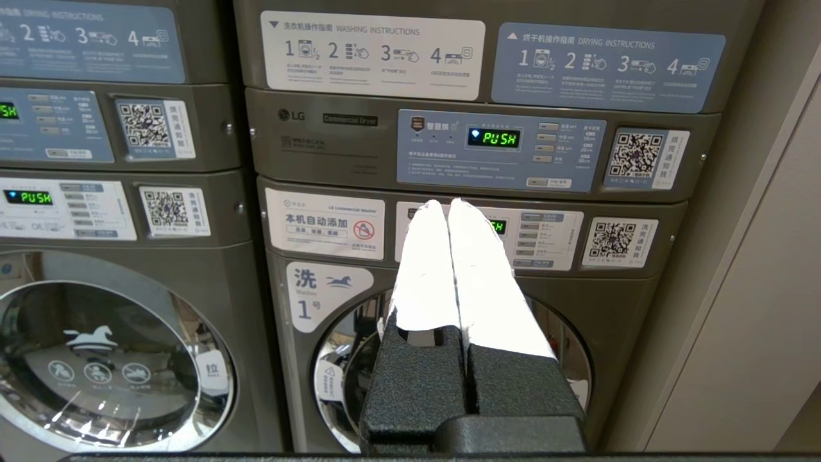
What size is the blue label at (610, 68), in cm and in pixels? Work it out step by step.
True size ≈ 28.4 cm
Edge pixels: (495, 62), (714, 74)
Apparent size = √((714 − 495)² + (74 − 62)²) = 219 px
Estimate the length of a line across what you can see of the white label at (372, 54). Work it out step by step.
True size ≈ 28.1 cm
Edge pixels: (264, 49), (481, 60)
Apparent size = √((481 − 264)² + (60 − 49)²) = 217 px
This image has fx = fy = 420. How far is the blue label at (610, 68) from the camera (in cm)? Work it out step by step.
Depth = focal length × true size ÷ apparent size = 420 × 28.4 ÷ 219 = 54.5 cm
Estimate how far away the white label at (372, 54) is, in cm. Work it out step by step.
Depth = focal length × true size ÷ apparent size = 420 × 28.1 ÷ 217 = 54.4 cm
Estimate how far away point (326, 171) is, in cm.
61.2
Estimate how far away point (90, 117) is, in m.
0.60
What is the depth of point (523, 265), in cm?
66.5
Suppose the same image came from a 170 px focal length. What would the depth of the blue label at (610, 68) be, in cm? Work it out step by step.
Depth = focal length × true size ÷ apparent size = 170 × 28.4 ÷ 219 = 22.0 cm
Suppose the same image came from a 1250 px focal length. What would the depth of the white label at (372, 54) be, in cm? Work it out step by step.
Depth = focal length × true size ÷ apparent size = 1250 × 28.1 ÷ 217 = 161.9 cm
